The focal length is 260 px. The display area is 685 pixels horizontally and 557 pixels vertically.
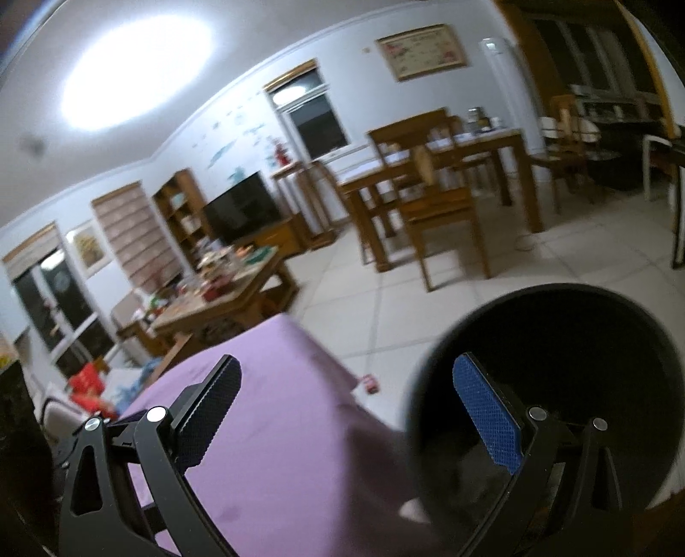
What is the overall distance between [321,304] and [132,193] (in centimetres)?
390.6

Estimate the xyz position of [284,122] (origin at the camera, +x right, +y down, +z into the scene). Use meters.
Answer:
(-0.830, -2.291, 3.127)

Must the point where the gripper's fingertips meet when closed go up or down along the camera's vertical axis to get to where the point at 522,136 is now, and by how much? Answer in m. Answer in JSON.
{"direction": "up", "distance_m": 1.049}

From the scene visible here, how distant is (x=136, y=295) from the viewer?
2972mm

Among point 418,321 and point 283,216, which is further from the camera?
point 283,216

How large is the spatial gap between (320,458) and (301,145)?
382.1 centimetres

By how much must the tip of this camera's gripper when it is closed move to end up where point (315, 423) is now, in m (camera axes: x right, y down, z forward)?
(-0.029, 0.095, 0.104)

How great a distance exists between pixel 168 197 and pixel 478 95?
4851mm

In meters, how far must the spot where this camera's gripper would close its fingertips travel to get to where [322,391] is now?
0.16

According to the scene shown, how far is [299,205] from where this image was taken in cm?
346.5

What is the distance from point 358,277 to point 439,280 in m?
0.75

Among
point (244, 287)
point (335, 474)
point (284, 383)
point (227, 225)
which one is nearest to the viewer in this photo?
point (335, 474)

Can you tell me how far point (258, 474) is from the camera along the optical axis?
0.20 metres

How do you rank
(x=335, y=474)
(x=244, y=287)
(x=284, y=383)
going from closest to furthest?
(x=335, y=474), (x=284, y=383), (x=244, y=287)

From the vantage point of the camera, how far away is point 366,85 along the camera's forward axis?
8.747ft

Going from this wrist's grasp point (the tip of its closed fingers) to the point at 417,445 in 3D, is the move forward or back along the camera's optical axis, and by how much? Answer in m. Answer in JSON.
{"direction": "forward", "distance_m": 0.049}

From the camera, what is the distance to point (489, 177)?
2.66 meters

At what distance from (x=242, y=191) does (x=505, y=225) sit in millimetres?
3221

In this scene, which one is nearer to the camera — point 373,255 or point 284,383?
point 284,383

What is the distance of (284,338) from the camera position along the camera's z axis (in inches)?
15.69

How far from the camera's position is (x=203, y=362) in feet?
1.39

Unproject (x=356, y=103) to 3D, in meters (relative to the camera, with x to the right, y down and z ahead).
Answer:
(0.157, -2.362, 2.825)

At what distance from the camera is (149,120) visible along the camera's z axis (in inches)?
98.76

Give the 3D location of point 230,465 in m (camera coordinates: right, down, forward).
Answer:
(-0.119, 0.187, 0.215)

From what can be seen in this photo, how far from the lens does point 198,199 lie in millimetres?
3715

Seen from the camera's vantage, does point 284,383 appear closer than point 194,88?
Yes

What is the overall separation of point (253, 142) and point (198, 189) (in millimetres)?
1285
